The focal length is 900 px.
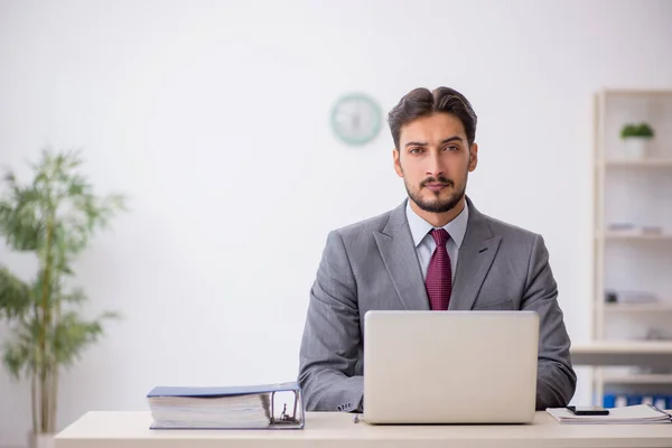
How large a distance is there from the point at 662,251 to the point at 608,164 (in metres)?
0.66

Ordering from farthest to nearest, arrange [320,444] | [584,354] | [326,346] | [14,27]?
[14,27] → [584,354] → [326,346] → [320,444]

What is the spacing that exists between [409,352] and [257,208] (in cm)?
354

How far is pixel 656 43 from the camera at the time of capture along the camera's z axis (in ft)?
17.6

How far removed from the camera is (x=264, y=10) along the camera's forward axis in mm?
5273

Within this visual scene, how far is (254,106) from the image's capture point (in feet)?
17.3

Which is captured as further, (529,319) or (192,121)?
(192,121)

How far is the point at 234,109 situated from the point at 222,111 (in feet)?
0.24

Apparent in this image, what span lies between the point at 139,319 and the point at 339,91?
5.79ft

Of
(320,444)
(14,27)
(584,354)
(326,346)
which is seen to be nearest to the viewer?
(320,444)

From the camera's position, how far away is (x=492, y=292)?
2471mm

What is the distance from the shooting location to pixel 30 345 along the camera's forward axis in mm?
4801

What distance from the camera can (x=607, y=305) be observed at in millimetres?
5082

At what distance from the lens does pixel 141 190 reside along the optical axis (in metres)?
5.24

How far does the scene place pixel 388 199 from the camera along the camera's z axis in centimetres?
527

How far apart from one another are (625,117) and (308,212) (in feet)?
6.41

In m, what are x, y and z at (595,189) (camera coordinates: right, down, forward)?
(1.48, -0.19, 5.16)

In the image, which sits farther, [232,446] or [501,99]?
[501,99]

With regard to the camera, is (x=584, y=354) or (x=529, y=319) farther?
(x=584, y=354)

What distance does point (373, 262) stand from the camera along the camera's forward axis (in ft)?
8.29

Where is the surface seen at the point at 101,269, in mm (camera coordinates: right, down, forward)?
(-1348, 261, 5199)

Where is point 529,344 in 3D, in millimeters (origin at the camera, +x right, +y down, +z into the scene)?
(391, 244, 1833)

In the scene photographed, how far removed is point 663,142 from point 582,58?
69 centimetres
